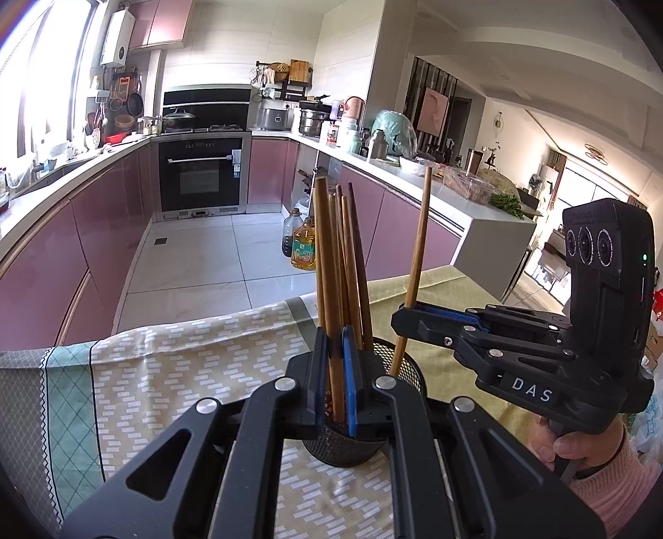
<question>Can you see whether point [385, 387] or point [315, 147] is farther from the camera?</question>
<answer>point [315, 147]</answer>
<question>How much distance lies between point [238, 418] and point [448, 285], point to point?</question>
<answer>~46.2 cm</answer>
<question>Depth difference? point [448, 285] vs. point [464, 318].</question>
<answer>~31.5 cm</answer>
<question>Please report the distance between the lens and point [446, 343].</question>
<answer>~12.6 cm</answer>
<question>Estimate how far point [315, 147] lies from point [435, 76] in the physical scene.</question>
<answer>~278.7 cm</answer>
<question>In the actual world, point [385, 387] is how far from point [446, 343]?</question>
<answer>~6.8 cm</answer>
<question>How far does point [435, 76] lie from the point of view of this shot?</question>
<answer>~265.7 cm</answer>
